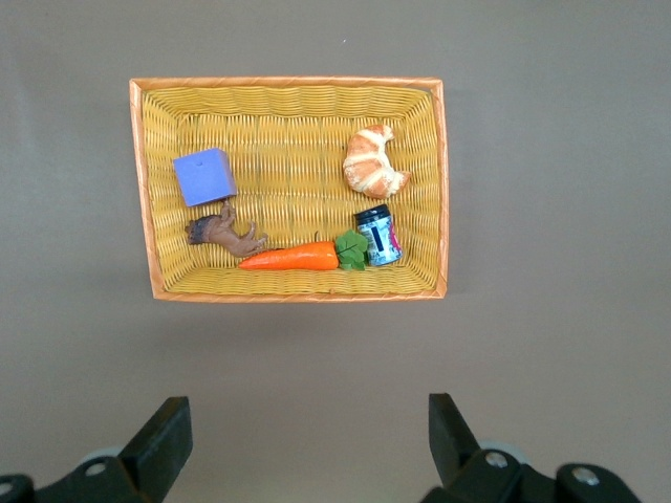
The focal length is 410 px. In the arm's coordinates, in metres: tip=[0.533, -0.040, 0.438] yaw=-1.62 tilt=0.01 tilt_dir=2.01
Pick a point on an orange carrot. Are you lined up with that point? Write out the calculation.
Orange carrot: pixel (318, 256)
Where the gripper would land: (330, 261)
Error right in the picture ~ -0.017 m
Error up in the picture ~ 0.008 m
Picture right, in the arm's axes = (cos(yaw), sin(yaw)) = (cos(-1.62), sin(-1.62)) = (-0.049, -0.999)
Picture up, in the arm's axes = (-sin(yaw), cos(yaw)) = (0.999, -0.049)
Move = error right * picture right + error up * picture up = -0.017 * (-0.049, -0.999) + 0.008 * (0.999, -0.049) = (0.009, 0.017) m
New position = tip + move = (0.533, -0.040) + (0.009, 0.017) = (0.542, -0.023) m
Length of the move = sqrt(0.009**2 + 0.017**2) = 0.019 m
Lined up (within 0.02 m)? 0.019 < 0.02, so yes
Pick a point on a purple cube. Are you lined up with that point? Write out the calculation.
Purple cube: pixel (203, 172)
Where the gripper would land: (330, 261)
Error right in the picture ~ -0.157 m
Error up in the picture ~ 0.120 m
Picture right, in the arm's axes = (cos(yaw), sin(yaw)) = (cos(-1.62), sin(-1.62)) = (-0.049, -0.999)
Picture up, in the arm's axes = (-sin(yaw), cos(yaw)) = (0.999, -0.049)
Move = error right * picture right + error up * picture up = -0.157 * (-0.049, -0.999) + 0.120 * (0.999, -0.049) = (0.128, 0.151) m
New position = tip + move = (0.533, -0.040) + (0.128, 0.151) = (0.661, 0.111) m
Length of the move = sqrt(0.128**2 + 0.151**2) = 0.198 m
Lined up (within 0.02 m)? 0.198 >= 0.02, so no
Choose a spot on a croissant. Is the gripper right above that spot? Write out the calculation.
Croissant: pixel (371, 175)
Where the gripper would land: (330, 261)
Error right in the picture ~ 0.055 m
Error up in the picture ~ 0.115 m
Picture right, in the arm's axes = (cos(yaw), sin(yaw)) = (cos(-1.62), sin(-1.62)) = (-0.049, -0.999)
Picture up, in the arm's axes = (-sin(yaw), cos(yaw)) = (0.999, -0.049)
Move = error right * picture right + error up * picture up = 0.055 * (-0.049, -0.999) + 0.115 * (0.999, -0.049) = (0.112, -0.061) m
New position = tip + move = (0.533, -0.040) + (0.112, -0.061) = (0.645, -0.101) m
Length of the move = sqrt(0.112**2 + (-0.061)**2) = 0.128 m
Lined up (within 0.02 m)? 0.128 >= 0.02, so no
